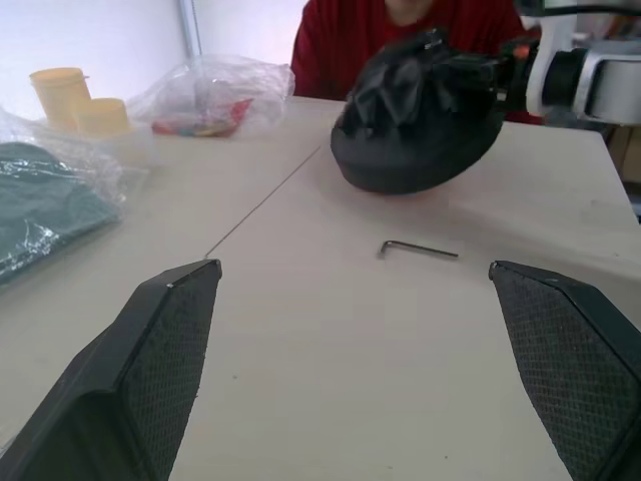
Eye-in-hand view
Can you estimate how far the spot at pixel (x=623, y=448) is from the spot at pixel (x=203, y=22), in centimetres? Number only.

118.5

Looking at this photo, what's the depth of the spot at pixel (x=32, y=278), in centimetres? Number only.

33.5

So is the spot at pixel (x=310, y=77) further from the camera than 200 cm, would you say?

No

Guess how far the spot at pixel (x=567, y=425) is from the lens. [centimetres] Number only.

7.1

